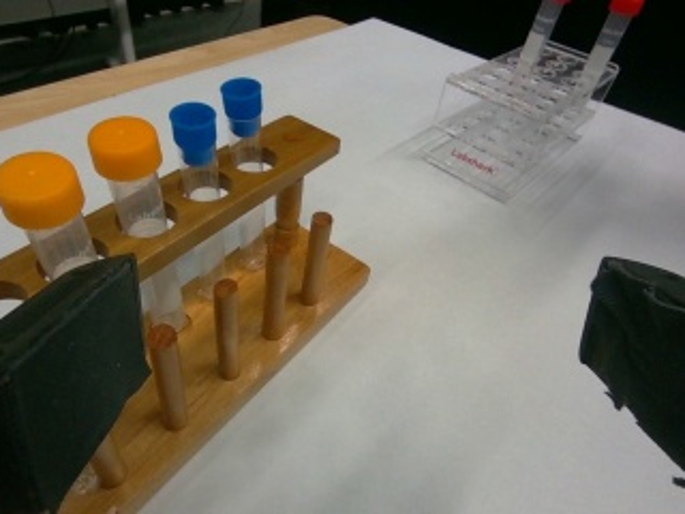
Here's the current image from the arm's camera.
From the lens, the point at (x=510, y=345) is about 264 millimetres away.
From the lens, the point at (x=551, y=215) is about 364 millimetres away.
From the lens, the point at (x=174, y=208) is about 180 millimetres away.
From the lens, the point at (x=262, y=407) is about 216 millimetres away.
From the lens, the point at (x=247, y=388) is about 207 millimetres away.
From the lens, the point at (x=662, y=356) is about 74 millimetres away.
